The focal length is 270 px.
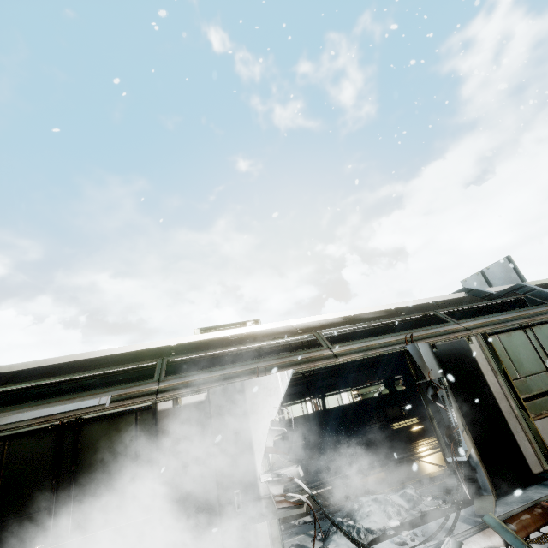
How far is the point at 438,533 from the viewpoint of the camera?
4.15 meters

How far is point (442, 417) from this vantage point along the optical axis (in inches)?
219

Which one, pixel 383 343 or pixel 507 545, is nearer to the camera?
pixel 507 545

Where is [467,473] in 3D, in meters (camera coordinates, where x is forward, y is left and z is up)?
(4.95, -3.50, -3.60)

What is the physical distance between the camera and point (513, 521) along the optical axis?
13.1ft

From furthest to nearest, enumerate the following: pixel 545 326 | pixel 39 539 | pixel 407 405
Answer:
1. pixel 407 405
2. pixel 545 326
3. pixel 39 539

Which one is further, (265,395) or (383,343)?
(383,343)

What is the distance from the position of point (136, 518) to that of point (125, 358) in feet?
13.0

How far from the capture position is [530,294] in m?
8.55

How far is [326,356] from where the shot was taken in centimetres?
589

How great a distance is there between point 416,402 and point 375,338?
9.98 m

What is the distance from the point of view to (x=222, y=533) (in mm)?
3879

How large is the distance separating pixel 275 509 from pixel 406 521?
8.31 feet

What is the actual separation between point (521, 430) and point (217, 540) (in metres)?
6.16

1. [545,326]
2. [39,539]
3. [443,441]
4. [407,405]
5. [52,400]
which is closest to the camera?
[39,539]

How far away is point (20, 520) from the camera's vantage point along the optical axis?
12.1 feet

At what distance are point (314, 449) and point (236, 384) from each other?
977cm

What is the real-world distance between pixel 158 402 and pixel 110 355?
3.47m

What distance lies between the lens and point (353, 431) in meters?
12.6

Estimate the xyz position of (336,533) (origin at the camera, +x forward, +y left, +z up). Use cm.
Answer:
(455, -105, -430)

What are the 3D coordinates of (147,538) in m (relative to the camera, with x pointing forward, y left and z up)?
(3.83, 1.76, -3.69)

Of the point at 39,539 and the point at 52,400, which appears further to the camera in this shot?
the point at 52,400

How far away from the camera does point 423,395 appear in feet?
19.0
